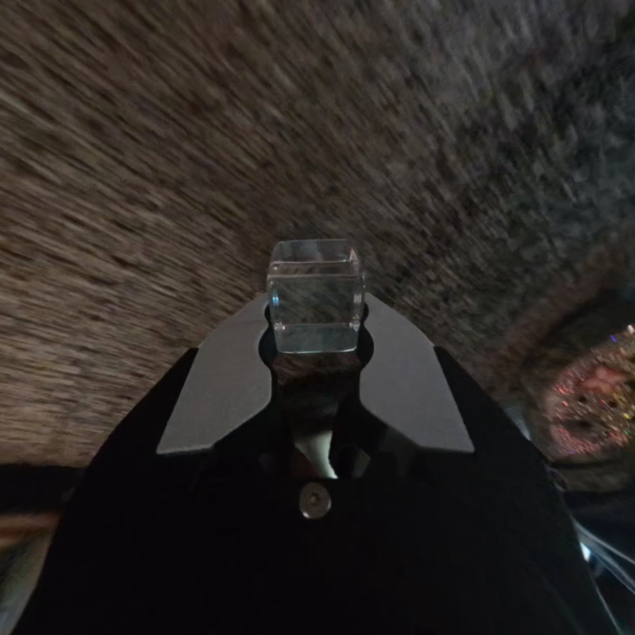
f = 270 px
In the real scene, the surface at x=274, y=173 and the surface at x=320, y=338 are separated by 7cm, point to point.
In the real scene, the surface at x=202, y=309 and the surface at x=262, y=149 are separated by 8cm, point to point.
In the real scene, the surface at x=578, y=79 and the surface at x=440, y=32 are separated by 8cm, point to point.
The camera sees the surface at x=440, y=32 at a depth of 10cm.
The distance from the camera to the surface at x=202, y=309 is 14cm.
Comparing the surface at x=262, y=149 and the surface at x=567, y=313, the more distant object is the surface at x=567, y=313.
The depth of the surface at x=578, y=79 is 12cm.
